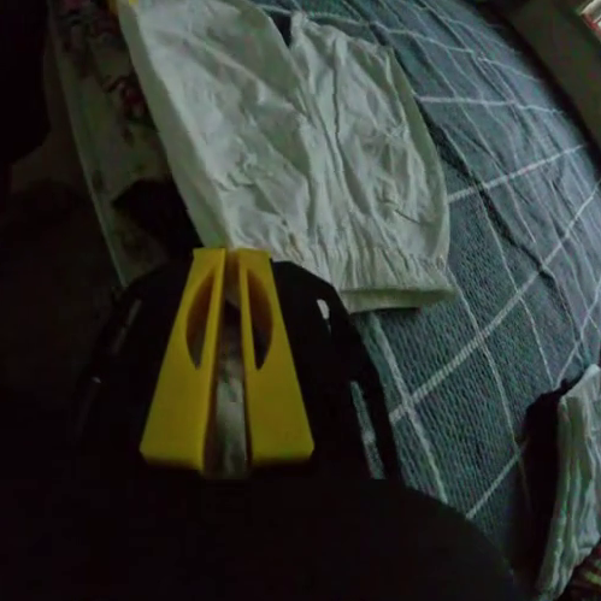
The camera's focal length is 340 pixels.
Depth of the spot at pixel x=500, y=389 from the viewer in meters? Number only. 0.511
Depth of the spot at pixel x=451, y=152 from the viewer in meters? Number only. 0.606
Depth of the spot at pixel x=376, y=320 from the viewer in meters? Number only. 0.419
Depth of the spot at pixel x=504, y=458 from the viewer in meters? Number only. 0.488
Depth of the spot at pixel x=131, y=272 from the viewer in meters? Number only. 0.309
